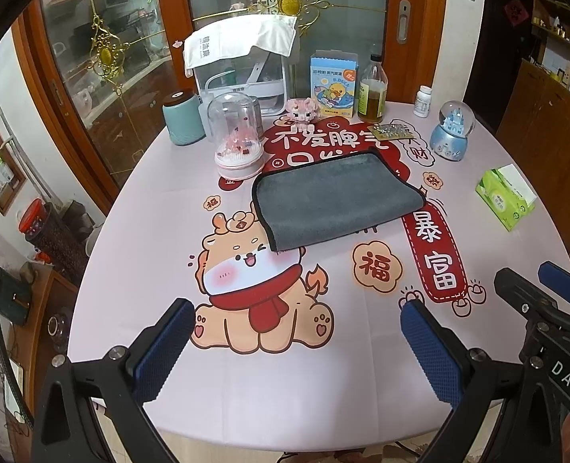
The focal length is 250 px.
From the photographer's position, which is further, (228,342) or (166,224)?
(166,224)

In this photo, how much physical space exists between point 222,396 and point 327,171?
438mm

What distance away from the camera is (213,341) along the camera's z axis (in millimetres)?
312

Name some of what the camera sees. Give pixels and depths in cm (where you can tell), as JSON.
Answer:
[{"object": "grey towel", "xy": [337, 201], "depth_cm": 43.1}, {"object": "green tissue box", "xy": [504, 197], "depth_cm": 35.7}, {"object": "clear domed ornament", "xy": [239, 137]}, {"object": "snow globe", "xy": [452, 131], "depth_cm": 45.8}, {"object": "table", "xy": [257, 400], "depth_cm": 26.1}, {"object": "glass bottle", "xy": [373, 91]}]

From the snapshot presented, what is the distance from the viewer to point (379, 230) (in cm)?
40.1

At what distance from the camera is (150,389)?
6.4 cm

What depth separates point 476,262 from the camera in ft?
1.121

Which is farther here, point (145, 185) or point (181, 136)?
point (181, 136)

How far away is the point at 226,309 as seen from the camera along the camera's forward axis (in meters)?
0.339

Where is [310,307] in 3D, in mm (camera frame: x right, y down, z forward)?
(35, 107, 333)

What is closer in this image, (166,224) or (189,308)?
(189,308)

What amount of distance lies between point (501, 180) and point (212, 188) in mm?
631

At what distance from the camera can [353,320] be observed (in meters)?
0.316

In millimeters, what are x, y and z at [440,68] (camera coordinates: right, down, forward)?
(527, -562, 573)

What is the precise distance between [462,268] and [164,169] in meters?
0.681

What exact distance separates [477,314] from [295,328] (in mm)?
296

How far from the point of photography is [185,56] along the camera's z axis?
47.7 cm

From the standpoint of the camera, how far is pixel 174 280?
1.222 ft
